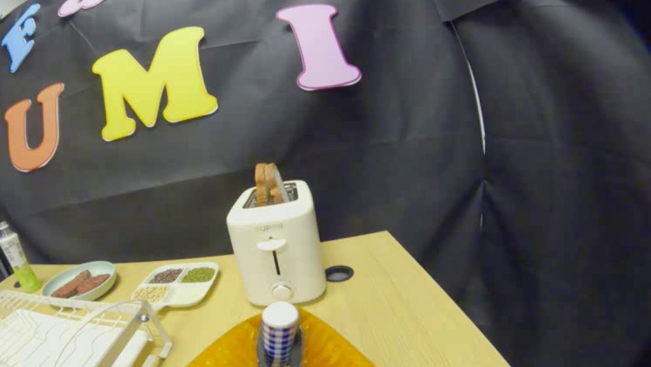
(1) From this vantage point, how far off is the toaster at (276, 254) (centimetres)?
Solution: approx. 35.3 centimetres
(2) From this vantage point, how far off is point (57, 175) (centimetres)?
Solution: approx. 53.7 centimetres
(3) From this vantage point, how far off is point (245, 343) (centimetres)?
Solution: approx. 9.2 centimetres
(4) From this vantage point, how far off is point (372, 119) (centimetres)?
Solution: approx. 70.4 centimetres
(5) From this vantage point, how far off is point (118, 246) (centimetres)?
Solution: approx. 60.9 centimetres
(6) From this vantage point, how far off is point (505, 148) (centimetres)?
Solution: approx. 61.8 centimetres
